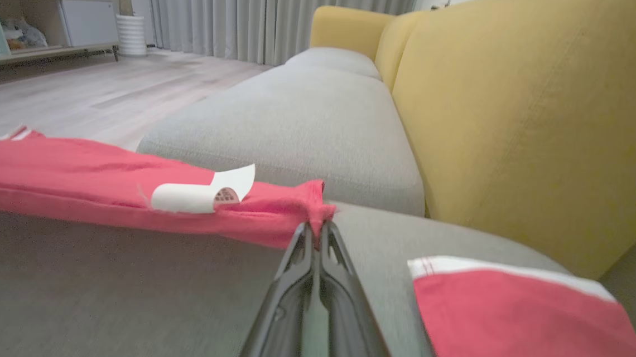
Q1. What's the distance between the spot at (307, 11) and the spot at (249, 263) in centimetres? Digits only.
A1. 349.5

Q2. In this image, is the spot at (249, 263) over 16 centimeters away from the camera? Yes or no?
A2. Yes

Q3. Can you measure the spot at (620, 322) to the spot at (356, 247) in centimetres? Digits only.
A3. 19.1

Q4. The spot at (307, 11): more than 200 centimeters from the lens or not? Yes or no?
A4. Yes

Q5. Tell me if the spot at (620, 322) is beyond 7 centimeters from the camera. Yes or no?
A5. Yes

Q6. How far back is the spot at (361, 264) relative to the spot at (318, 347), as seen by the camera in centimetres? Digits only.
A6. 7.4

Q7. What's the depth to the spot at (356, 247) in centimetres? Digits only.
A7. 25.4

Q8. What distance is the spot at (275, 25) from the camera at in centimetres? Digits only.
A8. 325.0

